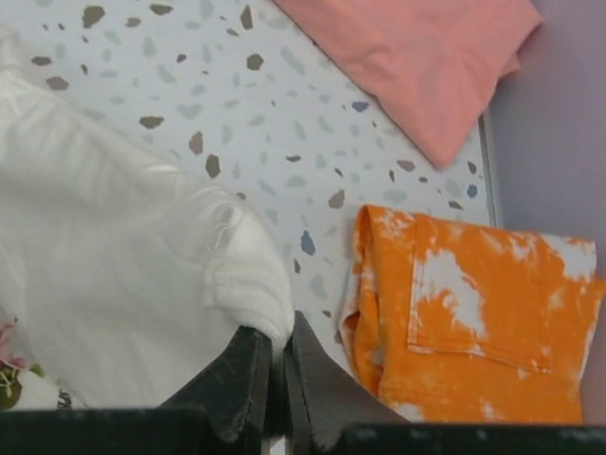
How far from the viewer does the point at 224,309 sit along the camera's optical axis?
133 mm

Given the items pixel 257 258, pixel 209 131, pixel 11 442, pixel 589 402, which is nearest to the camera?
pixel 11 442

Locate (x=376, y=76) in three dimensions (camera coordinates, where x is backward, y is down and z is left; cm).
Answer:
(-51.1, -14.2, -6.9)

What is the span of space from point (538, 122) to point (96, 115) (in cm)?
45.0

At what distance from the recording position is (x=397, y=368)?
0.403 meters

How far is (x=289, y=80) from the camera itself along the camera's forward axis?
19.43 inches

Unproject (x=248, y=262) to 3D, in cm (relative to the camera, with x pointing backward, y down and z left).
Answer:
(-13.8, 0.9, 1.4)

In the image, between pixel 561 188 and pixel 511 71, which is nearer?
pixel 561 188

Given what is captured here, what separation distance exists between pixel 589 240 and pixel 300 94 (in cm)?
30.7

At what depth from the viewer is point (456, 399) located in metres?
0.406

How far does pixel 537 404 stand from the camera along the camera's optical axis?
1.474 ft

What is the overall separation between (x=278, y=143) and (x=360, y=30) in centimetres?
13.4

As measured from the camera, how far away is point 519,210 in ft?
1.928

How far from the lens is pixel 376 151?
0.513 meters

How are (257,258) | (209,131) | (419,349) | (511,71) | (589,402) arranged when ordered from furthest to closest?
(511,71), (589,402), (209,131), (419,349), (257,258)

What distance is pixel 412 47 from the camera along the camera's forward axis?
20.66 inches

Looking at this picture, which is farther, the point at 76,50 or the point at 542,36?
the point at 542,36

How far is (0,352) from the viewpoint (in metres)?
0.336

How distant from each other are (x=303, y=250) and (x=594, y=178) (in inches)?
11.57

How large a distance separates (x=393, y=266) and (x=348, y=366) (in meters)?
0.092

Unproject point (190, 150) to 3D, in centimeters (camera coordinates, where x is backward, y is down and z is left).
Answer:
(-43.4, -6.3, 9.3)

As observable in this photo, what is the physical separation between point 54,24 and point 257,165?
19.5 centimetres
